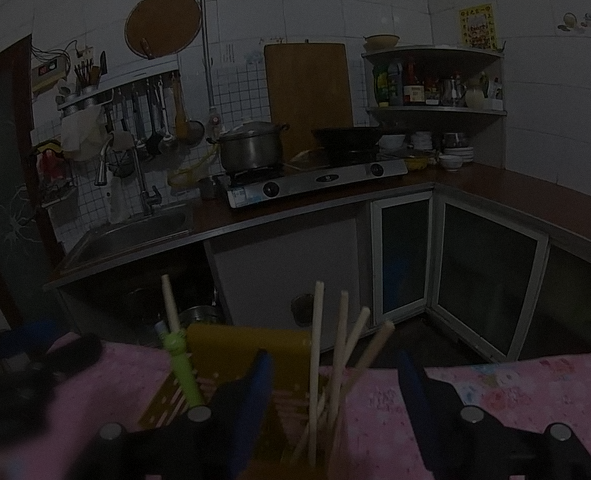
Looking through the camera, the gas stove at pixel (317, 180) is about one thousand one hundred six millimetres away.
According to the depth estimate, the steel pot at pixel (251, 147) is one thousand one hundred five millimetres from the camera.
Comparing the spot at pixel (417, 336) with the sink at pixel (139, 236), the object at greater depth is the spot at pixel (417, 336).
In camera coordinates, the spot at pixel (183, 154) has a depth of one thousand three hundred seventy-four millimetres.
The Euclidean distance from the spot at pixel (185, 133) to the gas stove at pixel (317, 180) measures six hundred forty-nine millimetres.
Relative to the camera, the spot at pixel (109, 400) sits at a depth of three hundred sixty millimetres.
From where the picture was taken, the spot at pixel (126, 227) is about one thousand one hundred seventy-five millimetres away.
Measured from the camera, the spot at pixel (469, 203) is one thousand twenty millimetres away.
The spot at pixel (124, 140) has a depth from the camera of one thousand ninety-five millimetres.
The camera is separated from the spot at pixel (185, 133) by one thousand two hundred seventy-six millimetres.
